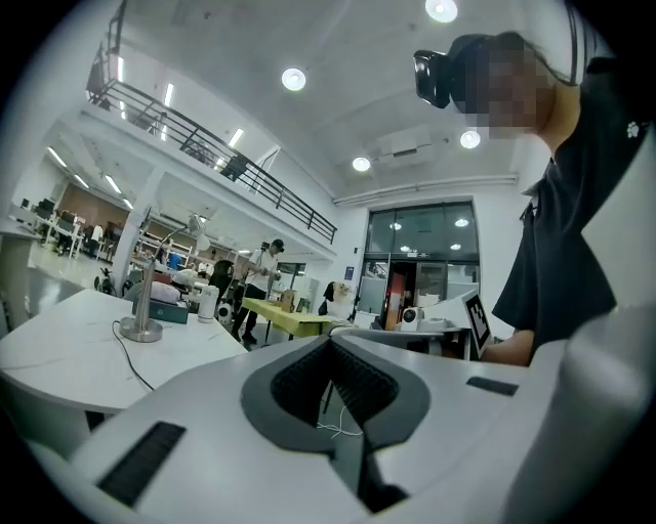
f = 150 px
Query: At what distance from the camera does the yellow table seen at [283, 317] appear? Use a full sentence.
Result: Seen from the camera, the yellow table seen at [283, 317] lies at a depth of 4.9 feet.
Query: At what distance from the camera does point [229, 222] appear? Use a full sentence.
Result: Seen from the camera, point [229, 222] lies at a depth of 11.9 feet.
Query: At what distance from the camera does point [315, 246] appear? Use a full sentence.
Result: Seen from the camera, point [315, 246] lies at a depth of 15.3 feet.
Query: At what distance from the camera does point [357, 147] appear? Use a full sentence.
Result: Seen from the camera, point [357, 147] lies at a depth of 13.1 feet.
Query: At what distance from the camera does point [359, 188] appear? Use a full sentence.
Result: Seen from the camera, point [359, 188] lies at a depth of 17.1 feet.
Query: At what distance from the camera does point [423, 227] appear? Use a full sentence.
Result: Seen from the camera, point [423, 227] lies at a depth of 13.8 feet.
